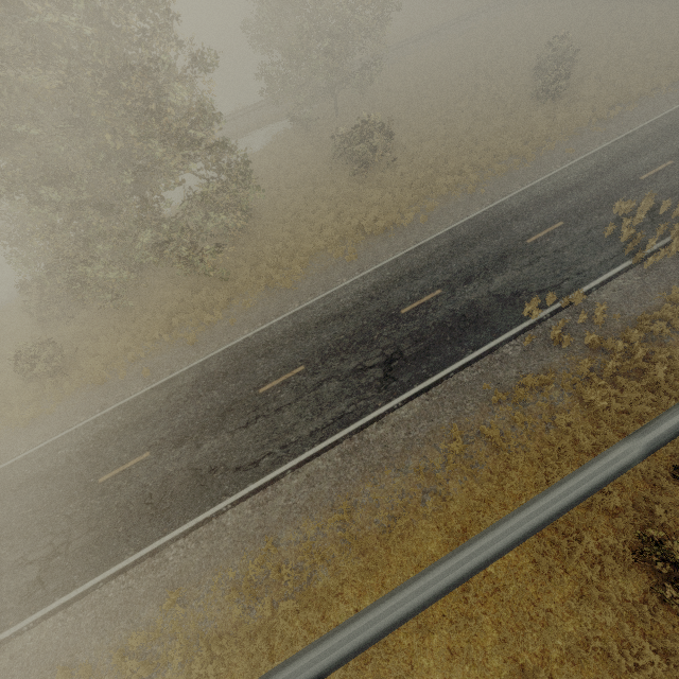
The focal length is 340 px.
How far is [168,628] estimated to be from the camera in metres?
10.7

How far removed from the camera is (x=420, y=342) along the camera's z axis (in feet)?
48.3

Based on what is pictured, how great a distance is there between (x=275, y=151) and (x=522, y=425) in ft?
96.6

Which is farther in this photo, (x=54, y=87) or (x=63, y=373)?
(x=63, y=373)

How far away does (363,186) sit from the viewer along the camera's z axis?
23.5 m

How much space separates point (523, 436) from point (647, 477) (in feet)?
11.0

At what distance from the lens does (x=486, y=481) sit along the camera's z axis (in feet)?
37.2

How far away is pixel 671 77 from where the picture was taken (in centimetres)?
2259

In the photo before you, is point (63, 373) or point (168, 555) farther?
point (63, 373)

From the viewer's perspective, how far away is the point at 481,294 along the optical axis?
15531 mm

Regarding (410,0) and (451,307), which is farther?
(410,0)

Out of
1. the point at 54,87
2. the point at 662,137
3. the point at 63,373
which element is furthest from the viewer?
the point at 662,137

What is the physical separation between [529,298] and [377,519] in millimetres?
11120

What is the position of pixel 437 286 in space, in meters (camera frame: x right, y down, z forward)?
(4.72, -2.53, 16.34)

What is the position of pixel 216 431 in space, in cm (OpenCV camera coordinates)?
(-514, 385, 1424)

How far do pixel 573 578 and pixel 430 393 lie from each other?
22.0ft

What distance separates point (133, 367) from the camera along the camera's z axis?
1800 centimetres

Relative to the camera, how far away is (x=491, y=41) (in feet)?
113

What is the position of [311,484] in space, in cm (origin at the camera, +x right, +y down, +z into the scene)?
(-103, 528, 1238)

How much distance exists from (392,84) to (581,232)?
88.0 feet

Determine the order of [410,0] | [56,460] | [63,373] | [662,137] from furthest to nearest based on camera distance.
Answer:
1. [410,0]
2. [662,137]
3. [63,373]
4. [56,460]

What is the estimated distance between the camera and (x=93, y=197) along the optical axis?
1725 centimetres
